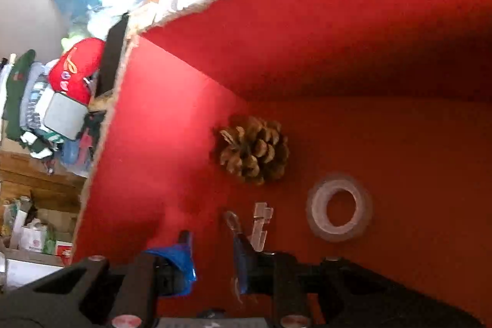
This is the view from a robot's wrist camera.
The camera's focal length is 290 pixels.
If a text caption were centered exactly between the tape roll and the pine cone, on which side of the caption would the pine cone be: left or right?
left

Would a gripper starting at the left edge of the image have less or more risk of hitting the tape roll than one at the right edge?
less

